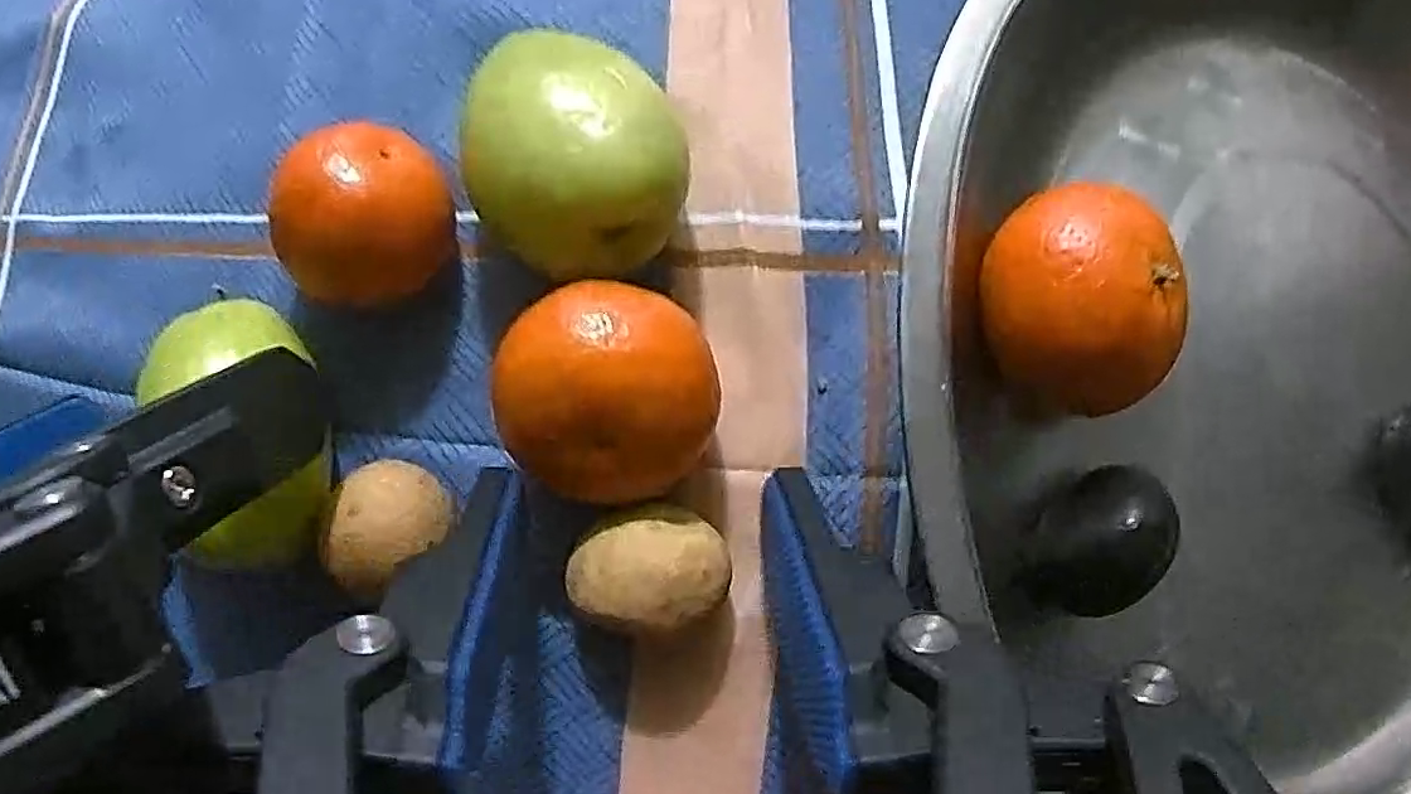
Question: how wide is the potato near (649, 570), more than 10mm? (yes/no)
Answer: Yes.

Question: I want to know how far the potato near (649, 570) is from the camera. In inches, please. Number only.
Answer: 4.5

